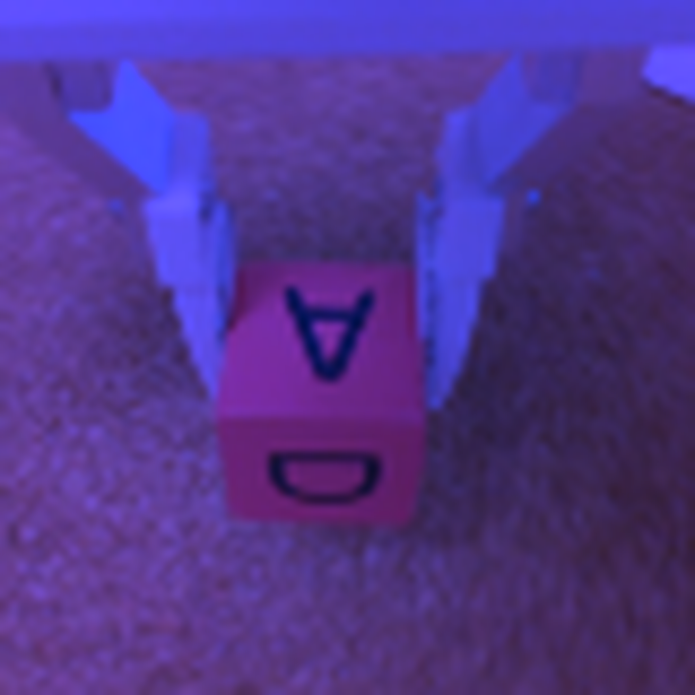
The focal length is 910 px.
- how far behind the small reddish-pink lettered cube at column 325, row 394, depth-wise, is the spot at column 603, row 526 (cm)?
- Approx. 5.2 centimetres
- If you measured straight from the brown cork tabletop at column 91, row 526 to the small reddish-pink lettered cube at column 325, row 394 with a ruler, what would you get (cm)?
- Approx. 9.0 centimetres
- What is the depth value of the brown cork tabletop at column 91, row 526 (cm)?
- Approx. 22.1 centimetres
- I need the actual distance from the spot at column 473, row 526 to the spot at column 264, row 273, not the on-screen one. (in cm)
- Approx. 8.2 centimetres
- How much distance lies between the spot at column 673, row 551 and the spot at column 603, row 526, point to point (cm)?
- Approx. 1.6 centimetres
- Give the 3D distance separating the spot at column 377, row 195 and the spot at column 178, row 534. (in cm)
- Approx. 12.1 centimetres
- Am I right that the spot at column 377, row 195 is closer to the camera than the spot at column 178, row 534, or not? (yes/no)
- No
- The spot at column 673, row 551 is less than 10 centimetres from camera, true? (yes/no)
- No
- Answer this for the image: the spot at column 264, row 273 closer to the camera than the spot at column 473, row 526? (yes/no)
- Yes
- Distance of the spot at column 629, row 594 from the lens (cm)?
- Approx. 20.4 centimetres
